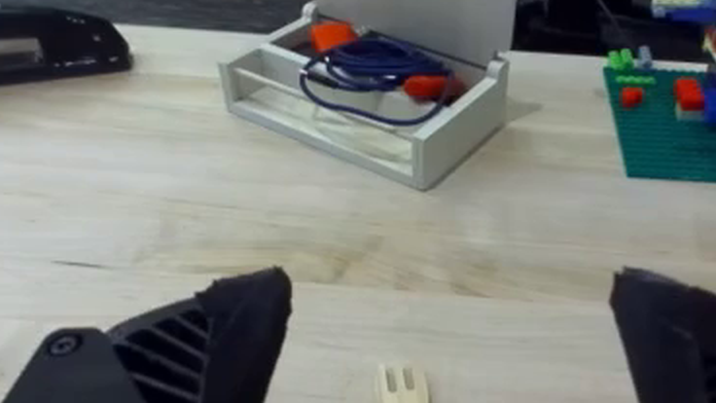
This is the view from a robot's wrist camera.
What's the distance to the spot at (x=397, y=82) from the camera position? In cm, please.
It's roughly 50.2cm from the lens.

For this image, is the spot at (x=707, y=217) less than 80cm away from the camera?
yes

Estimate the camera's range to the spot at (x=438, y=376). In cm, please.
Roughly 35.2cm.

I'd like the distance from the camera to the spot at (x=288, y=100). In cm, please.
That's 54.8cm.

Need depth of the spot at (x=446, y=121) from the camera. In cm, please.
The spot at (x=446, y=121) sits about 46.7cm away.

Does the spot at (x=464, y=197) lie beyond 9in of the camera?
yes

